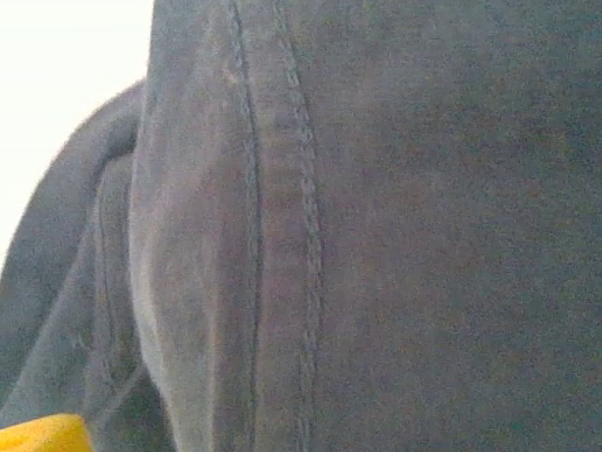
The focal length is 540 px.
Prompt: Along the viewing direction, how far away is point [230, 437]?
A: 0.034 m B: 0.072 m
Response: B: 0.072 m

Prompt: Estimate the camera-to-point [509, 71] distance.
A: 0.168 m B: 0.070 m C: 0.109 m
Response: B: 0.070 m

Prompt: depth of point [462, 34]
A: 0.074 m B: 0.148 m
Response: A: 0.074 m

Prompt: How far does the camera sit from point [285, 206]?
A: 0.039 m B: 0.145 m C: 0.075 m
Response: C: 0.075 m

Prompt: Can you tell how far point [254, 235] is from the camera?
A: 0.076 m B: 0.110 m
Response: A: 0.076 m

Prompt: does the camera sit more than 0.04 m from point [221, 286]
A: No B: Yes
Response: B: Yes

